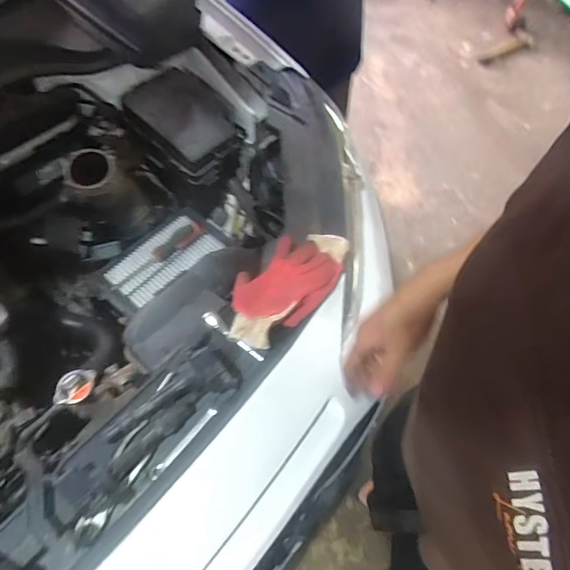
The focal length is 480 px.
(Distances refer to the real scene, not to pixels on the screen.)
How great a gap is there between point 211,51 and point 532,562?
39.85 inches

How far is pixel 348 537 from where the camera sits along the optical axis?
1.347 m

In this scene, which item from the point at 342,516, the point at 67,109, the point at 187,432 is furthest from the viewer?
the point at 342,516

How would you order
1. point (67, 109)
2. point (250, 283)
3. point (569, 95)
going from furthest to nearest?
1. point (569, 95)
2. point (67, 109)
3. point (250, 283)

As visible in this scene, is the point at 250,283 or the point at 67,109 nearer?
the point at 250,283

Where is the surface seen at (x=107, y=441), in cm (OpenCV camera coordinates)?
(-22.5, 19.9, 60.8)

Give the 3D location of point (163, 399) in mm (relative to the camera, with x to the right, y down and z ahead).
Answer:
(-158, 149, 624)

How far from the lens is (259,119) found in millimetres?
986

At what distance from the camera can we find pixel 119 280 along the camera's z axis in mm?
885

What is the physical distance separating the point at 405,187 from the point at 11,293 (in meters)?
1.570

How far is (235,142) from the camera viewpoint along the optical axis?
37.47 inches

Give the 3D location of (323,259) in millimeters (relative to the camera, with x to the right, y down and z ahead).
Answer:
(57, -38, 723)

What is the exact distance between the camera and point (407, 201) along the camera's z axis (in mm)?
1965

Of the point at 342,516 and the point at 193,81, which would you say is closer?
the point at 193,81

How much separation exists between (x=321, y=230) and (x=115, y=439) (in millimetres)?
446

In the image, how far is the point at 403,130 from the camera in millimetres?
2190

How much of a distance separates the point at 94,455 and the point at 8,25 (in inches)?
30.08

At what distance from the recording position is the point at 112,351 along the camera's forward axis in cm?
84.9

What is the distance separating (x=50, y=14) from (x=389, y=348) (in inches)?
34.16

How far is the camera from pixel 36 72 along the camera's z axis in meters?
0.895

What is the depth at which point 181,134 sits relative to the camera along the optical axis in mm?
910

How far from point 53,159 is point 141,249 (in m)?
0.255

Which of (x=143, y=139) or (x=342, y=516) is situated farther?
(x=342, y=516)
